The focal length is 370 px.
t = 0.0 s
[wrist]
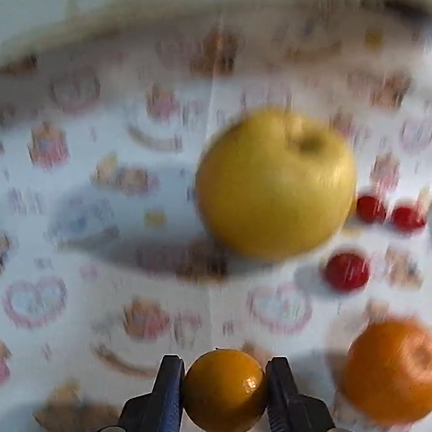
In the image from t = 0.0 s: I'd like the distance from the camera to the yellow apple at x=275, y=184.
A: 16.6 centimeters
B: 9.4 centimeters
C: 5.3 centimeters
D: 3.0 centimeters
A: 16.6 centimeters
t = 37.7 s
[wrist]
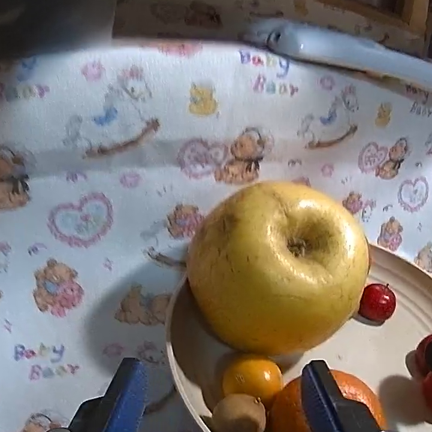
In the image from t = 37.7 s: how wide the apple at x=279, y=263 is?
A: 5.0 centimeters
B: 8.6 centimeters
B: 8.6 centimeters
